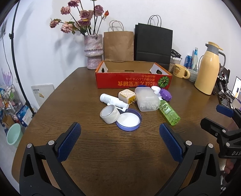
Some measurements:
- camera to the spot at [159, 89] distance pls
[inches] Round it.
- around 14in
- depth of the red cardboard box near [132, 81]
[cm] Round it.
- around 36cm
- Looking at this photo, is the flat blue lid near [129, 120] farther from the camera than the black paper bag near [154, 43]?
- no
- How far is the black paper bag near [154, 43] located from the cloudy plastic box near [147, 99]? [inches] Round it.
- around 18in
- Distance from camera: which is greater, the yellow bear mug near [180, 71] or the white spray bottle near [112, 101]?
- the yellow bear mug
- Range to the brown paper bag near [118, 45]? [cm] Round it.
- around 55cm
